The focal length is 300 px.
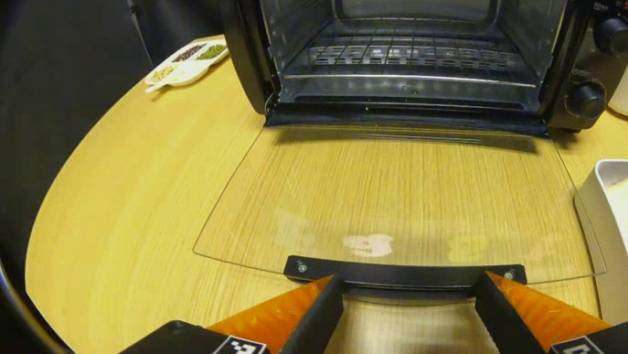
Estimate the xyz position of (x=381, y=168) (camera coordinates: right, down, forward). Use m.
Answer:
(0.055, -0.008, 0.233)

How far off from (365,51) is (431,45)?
3.46 inches

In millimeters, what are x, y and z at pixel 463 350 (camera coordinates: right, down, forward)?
(75, 121, 128)

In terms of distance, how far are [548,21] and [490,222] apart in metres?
0.20

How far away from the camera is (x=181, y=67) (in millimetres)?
444

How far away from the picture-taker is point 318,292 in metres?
0.14

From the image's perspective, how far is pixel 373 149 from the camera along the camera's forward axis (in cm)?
24.9

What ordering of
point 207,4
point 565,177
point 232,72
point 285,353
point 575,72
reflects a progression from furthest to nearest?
point 207,4 → point 232,72 → point 565,177 → point 575,72 → point 285,353

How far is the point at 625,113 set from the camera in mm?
185

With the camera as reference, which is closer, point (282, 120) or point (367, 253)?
point (367, 253)

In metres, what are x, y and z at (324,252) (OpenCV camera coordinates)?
(0.005, 0.058, 0.197)

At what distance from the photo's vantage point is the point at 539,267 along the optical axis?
0.466ft

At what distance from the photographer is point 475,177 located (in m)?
0.20

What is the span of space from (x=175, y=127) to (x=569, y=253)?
440 millimetres

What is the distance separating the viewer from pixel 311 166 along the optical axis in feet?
0.83

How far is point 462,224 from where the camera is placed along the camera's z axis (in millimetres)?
182

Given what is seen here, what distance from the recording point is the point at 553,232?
15.3 cm

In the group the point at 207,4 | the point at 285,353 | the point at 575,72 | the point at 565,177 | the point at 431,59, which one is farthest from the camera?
the point at 207,4

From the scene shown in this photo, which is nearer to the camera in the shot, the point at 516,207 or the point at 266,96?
the point at 516,207

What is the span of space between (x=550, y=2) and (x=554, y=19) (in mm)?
22

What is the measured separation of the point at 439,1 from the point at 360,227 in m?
0.35

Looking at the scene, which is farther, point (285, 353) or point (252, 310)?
point (252, 310)

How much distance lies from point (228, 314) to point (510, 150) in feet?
0.90
